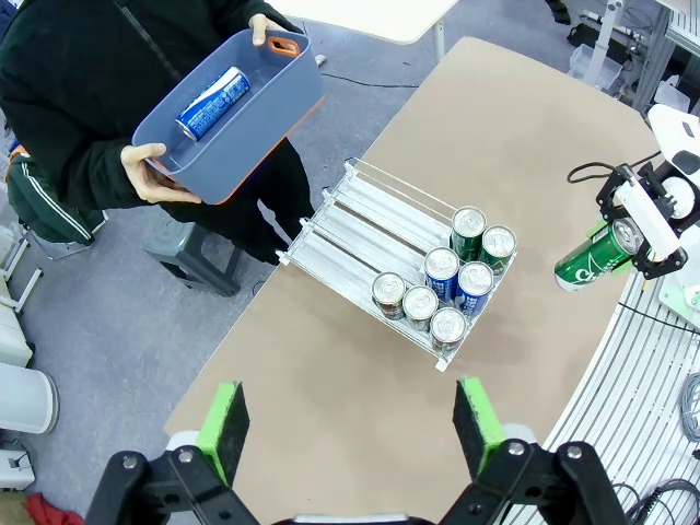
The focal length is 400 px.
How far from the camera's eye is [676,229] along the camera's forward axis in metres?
0.295

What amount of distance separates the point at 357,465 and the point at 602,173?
0.746 meters

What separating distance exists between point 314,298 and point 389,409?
0.248 meters

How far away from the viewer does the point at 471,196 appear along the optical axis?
2.410ft

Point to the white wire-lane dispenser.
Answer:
(366,214)

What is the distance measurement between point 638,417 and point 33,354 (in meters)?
2.978

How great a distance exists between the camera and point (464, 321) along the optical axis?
0.541 meters

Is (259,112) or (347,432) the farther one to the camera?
(347,432)

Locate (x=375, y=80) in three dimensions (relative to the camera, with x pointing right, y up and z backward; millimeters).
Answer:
(138, 1058, -2083)

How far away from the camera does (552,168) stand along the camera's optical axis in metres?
0.719

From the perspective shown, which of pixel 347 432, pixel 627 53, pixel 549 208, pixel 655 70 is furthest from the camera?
pixel 627 53

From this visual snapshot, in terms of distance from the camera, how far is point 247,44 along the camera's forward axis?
619 mm

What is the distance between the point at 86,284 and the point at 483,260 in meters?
2.284

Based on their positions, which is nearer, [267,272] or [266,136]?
[266,136]

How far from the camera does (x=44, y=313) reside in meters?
2.001

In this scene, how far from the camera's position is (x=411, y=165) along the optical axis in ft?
2.574

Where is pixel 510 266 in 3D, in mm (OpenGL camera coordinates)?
(288, -2, -675)

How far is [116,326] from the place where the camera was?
184.8 centimetres
